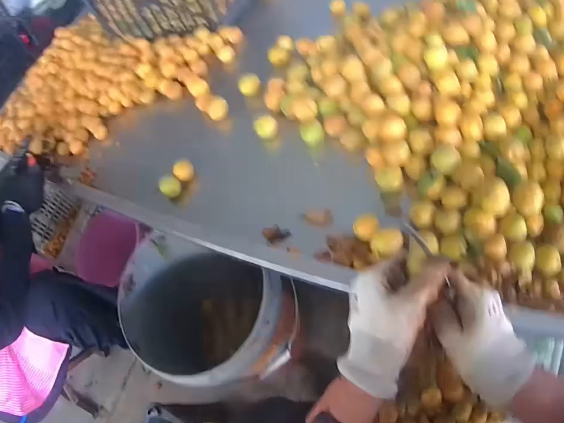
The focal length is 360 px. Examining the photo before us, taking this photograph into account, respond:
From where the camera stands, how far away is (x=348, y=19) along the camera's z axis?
774 mm

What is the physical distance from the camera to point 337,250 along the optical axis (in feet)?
1.696

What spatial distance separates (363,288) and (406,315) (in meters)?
0.050

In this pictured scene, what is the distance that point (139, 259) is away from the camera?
678 millimetres

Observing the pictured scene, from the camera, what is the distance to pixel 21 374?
1.830 ft

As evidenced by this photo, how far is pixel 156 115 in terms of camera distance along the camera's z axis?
85.6 cm

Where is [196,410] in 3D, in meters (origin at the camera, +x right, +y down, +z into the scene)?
(-0.184, 0.409, 0.650)

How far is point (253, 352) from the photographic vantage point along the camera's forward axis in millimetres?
549

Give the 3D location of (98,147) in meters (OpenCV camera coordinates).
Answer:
(-0.488, -0.162, 0.857)

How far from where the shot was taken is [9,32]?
1.875 metres

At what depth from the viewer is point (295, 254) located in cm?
53.1

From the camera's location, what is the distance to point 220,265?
2.763 ft

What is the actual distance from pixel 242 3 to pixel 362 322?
103.4 cm

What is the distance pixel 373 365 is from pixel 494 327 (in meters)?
0.110

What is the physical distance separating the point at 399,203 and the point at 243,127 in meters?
0.388

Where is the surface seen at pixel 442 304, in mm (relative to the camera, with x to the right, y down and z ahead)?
(144, 86, 297)
